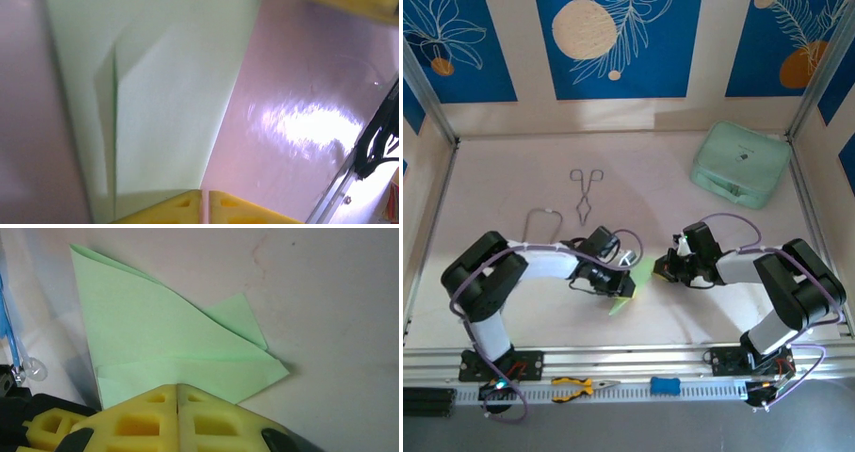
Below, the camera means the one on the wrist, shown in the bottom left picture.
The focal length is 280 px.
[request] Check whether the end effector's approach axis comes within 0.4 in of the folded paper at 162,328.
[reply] nope
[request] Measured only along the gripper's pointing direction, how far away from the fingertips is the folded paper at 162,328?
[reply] About 0.009 m, forward only.
